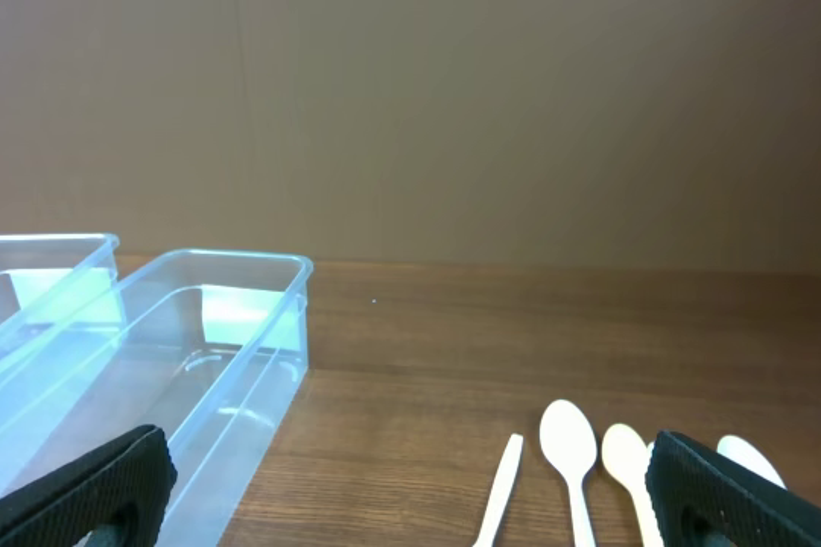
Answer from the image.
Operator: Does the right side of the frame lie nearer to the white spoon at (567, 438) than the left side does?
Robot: yes
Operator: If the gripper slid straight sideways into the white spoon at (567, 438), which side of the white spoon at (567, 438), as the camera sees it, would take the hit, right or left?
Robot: left
